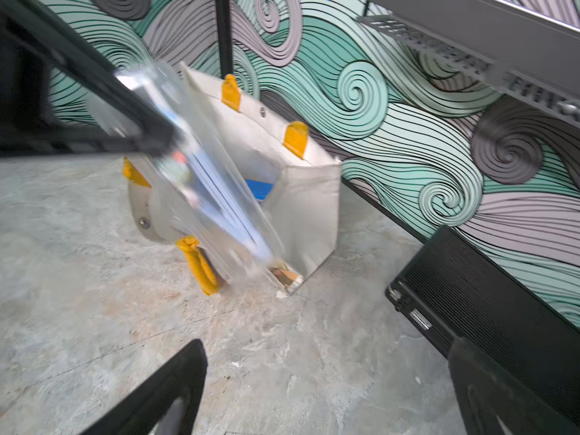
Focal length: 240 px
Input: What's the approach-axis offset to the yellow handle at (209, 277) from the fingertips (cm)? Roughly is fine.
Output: 20 cm
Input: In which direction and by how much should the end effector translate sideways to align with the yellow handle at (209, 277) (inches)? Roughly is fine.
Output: 6 in to the left
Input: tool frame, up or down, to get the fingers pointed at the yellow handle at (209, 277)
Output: down
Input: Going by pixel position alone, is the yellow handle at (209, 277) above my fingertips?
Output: yes
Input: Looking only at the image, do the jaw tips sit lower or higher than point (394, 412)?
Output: higher
